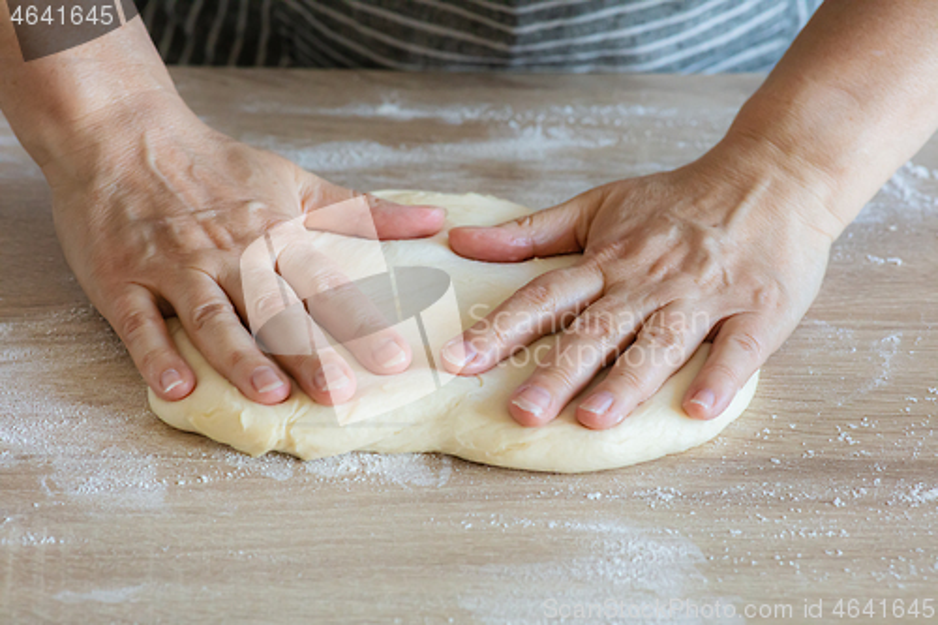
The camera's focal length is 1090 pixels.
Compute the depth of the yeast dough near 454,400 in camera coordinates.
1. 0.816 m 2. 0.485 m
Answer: 2
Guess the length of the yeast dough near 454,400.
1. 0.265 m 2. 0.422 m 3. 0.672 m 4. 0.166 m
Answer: 1
